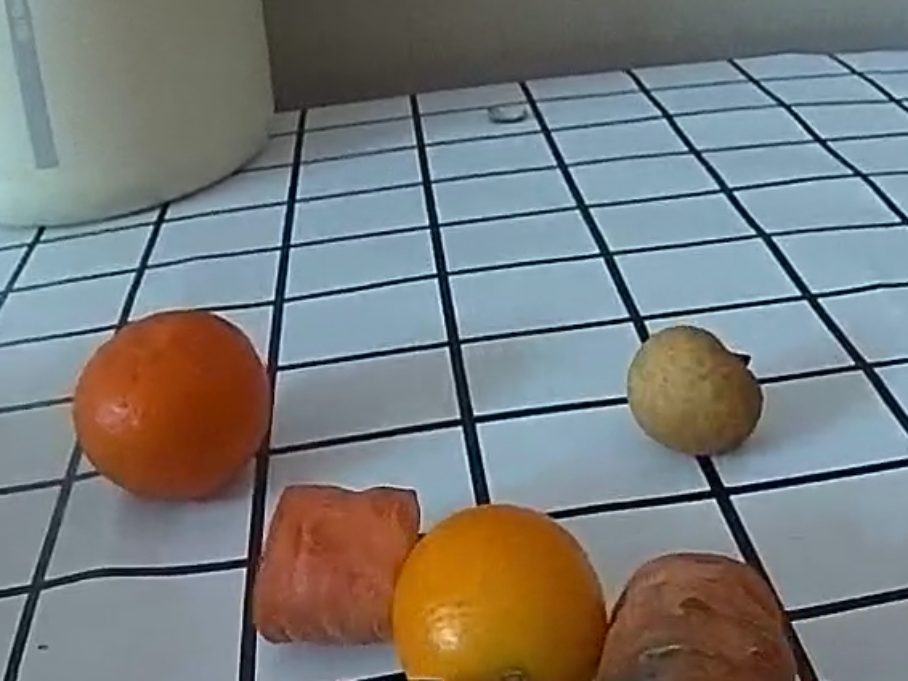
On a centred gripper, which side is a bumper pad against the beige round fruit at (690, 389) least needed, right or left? Left.
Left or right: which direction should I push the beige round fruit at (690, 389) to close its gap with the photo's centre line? Left.
